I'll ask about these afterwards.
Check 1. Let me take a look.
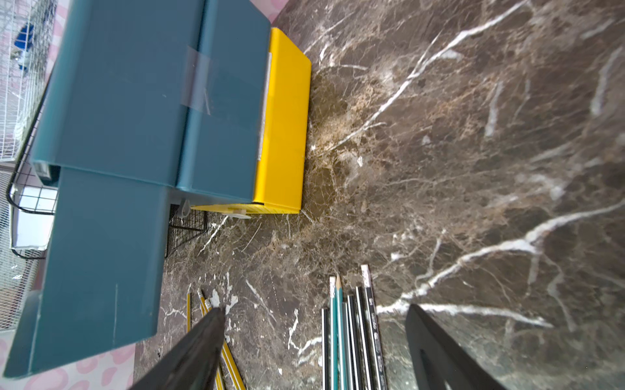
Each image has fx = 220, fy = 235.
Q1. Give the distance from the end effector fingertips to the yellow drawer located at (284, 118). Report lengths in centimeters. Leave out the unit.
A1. 22.3

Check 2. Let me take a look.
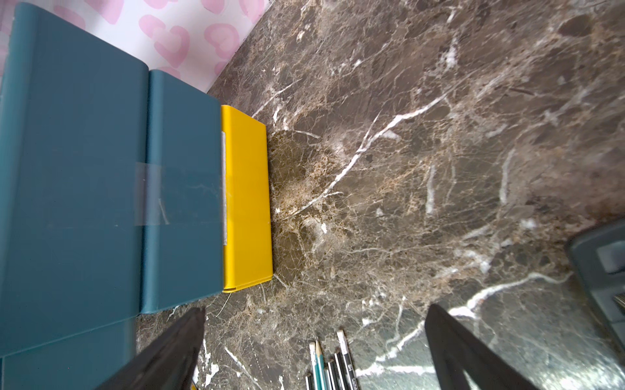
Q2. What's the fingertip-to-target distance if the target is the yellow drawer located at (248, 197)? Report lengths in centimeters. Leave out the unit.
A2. 19.8

